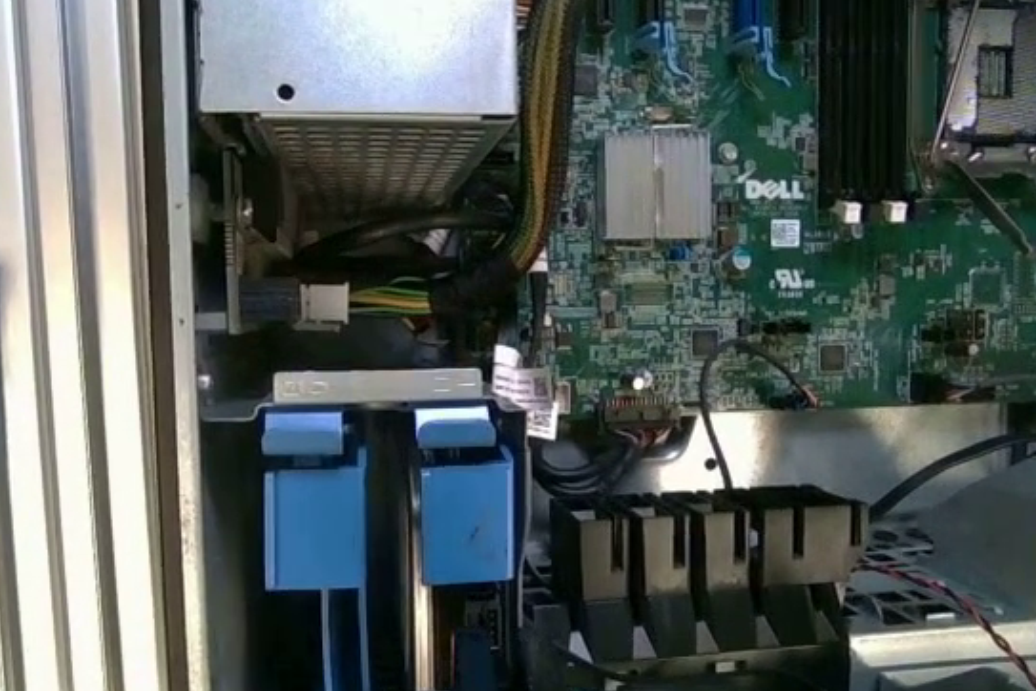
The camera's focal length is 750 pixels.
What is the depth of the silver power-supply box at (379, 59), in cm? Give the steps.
Actual size ≈ 6.1 cm
Opposite edges: (201, 59), (516, 59)
Apparent size = 516 − 201 = 315 px
Distance = focal length × actual size / apparent size = 750 × 6.1 / 315 = 14.5 cm
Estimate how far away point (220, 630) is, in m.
0.152
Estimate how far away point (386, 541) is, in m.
0.185
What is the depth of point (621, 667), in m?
0.225
